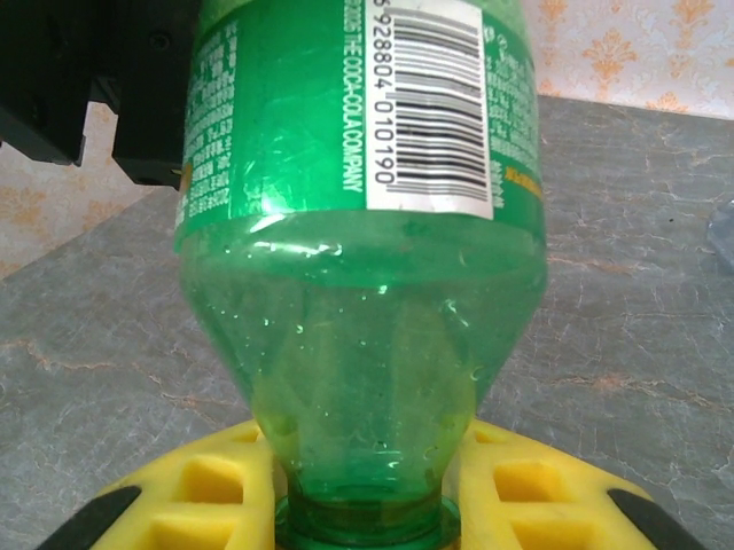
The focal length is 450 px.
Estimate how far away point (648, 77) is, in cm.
49.4
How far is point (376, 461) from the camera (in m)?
0.06
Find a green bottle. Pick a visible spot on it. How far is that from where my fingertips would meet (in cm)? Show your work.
Where the fingertips would meet: at (373, 439), depth ≈ 9.3 cm
Green bottle: at (360, 234), depth ≈ 5.6 cm
Ahead = object depth − fingertip depth = 5.6 − 9.3 = -3.7 cm
Right of the fingertips ≈ -0.2 cm
Down from the fingertips ≈ -4.0 cm
Straight-line distance = √(ahead² + right² + down²) = √((-3.7)² + (-0.2)² + (-4.0)²) = 5.5 cm
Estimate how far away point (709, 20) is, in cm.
43.2
